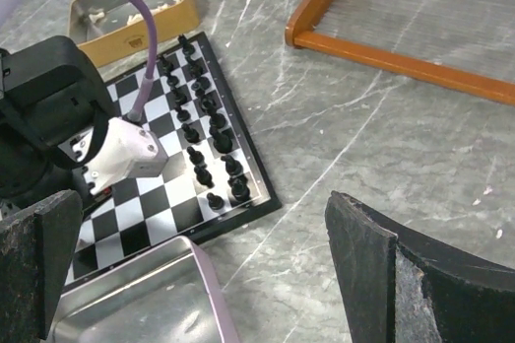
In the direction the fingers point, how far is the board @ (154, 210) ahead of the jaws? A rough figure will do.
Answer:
roughly 17 centimetres
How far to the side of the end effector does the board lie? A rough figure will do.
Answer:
left 7 centimetres
